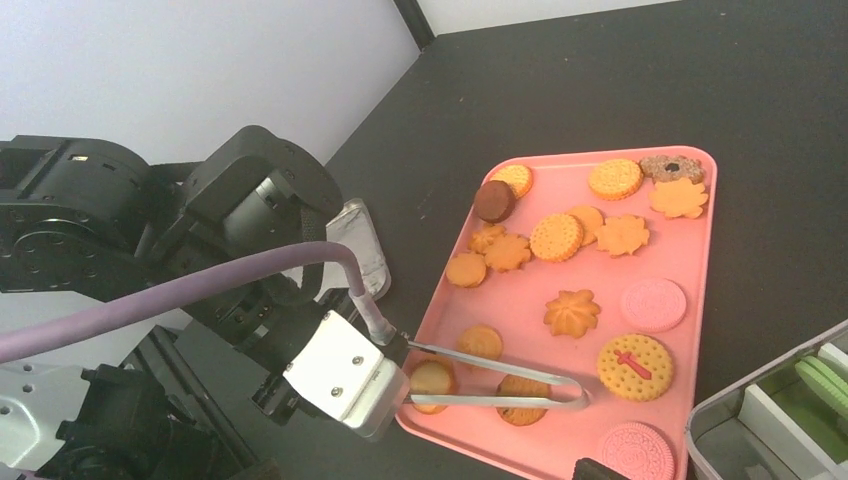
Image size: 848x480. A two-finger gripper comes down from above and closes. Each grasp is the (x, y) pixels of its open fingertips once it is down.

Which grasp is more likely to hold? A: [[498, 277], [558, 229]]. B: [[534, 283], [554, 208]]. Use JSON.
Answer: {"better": "B", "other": "too_narrow"}

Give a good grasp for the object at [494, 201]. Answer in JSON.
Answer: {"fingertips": [[516, 228], [543, 281]]}

